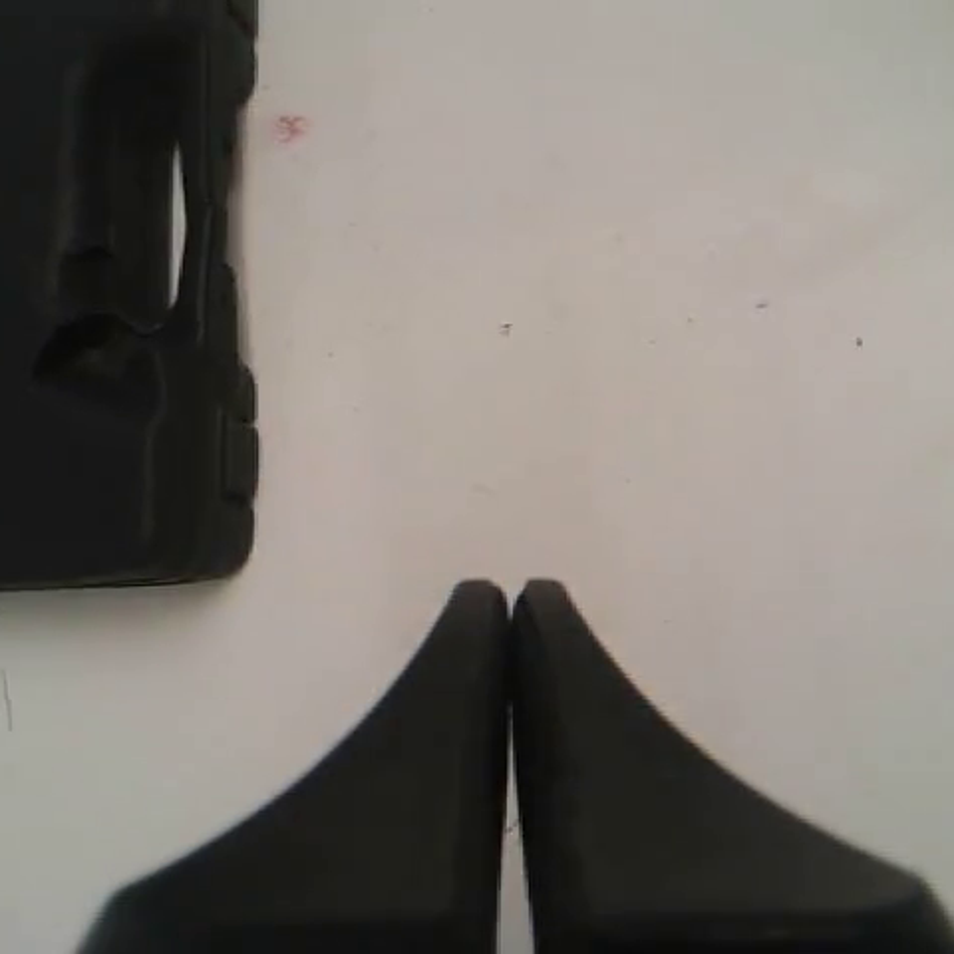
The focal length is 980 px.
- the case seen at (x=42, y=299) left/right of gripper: left
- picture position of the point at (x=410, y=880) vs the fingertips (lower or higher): lower
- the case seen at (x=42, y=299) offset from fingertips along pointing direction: 0.243 meters
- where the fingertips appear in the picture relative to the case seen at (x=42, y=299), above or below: below
